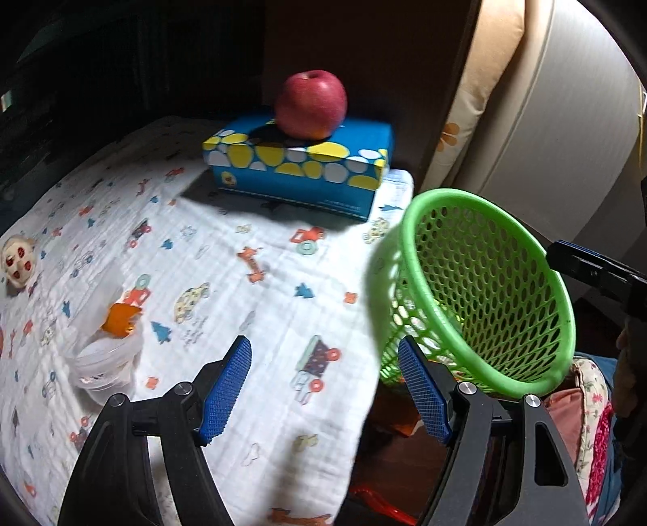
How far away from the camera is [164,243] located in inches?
10.30

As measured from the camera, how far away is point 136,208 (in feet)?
0.971

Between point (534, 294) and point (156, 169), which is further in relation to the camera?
point (156, 169)

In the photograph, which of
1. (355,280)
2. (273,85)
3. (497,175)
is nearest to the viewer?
(355,280)

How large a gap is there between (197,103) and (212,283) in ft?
2.015

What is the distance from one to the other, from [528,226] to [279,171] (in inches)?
27.24

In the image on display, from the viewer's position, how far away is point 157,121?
49.0cm

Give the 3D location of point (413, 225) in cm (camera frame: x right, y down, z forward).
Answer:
(8.7, -4.8, 22.6)

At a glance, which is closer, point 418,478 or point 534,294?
point 534,294

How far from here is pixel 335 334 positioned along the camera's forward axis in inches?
8.38

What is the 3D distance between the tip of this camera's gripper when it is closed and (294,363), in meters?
0.080

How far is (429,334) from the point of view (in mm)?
190

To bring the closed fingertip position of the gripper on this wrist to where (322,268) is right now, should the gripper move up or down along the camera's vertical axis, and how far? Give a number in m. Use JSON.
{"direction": "up", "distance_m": 0.042}

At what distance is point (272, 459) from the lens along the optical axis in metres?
0.147

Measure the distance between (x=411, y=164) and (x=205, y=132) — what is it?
446mm

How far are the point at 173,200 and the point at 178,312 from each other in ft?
0.626

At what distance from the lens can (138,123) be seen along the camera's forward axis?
1.569 feet

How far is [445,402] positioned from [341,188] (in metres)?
0.245

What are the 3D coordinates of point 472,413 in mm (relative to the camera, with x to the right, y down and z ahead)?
(46, 43, 58)

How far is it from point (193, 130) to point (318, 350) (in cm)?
57.8

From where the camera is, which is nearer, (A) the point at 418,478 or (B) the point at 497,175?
(B) the point at 497,175

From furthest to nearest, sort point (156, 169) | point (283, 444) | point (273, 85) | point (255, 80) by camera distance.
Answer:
1. point (255, 80)
2. point (156, 169)
3. point (273, 85)
4. point (283, 444)

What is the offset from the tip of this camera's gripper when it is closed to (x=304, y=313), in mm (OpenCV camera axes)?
(-16, 0, 93)

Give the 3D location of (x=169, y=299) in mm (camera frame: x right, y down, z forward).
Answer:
(-158, 25, 221)

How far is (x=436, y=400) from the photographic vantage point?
0.229ft

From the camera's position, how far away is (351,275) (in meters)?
0.251

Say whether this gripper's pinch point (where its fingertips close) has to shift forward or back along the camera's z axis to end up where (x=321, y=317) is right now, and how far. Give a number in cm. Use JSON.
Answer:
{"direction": "forward", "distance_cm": 9.2}
